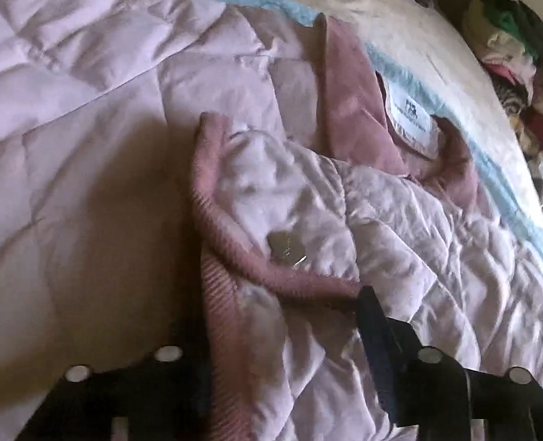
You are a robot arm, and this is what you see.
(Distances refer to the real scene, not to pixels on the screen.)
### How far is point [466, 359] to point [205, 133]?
0.167 m

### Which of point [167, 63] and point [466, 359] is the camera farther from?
point [167, 63]

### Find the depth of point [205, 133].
0.121 m

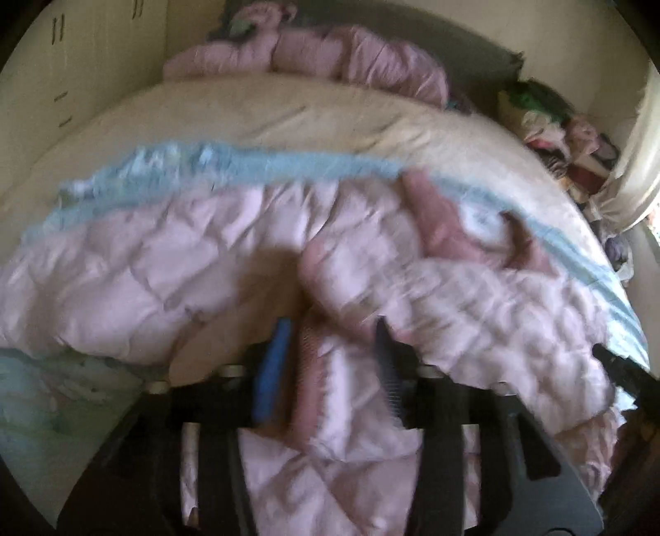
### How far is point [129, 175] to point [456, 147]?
0.729 m

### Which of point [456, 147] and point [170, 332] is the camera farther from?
point [456, 147]

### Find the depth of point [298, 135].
0.432 m

